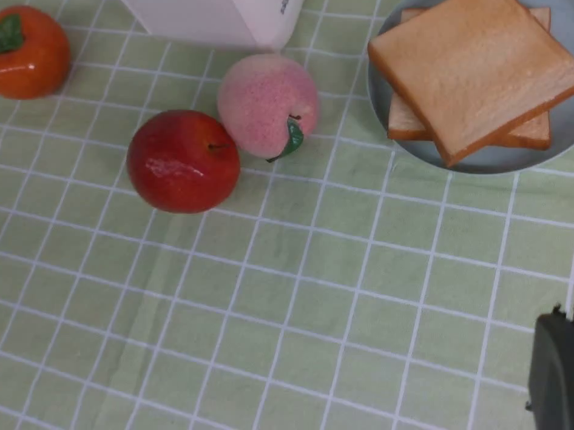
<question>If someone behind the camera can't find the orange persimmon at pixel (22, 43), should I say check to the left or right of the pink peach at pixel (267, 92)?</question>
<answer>Left</answer>
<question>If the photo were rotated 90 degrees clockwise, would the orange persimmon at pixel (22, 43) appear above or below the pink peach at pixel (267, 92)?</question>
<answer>Above</answer>
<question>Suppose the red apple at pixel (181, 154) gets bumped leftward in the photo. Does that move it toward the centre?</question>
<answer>No</answer>
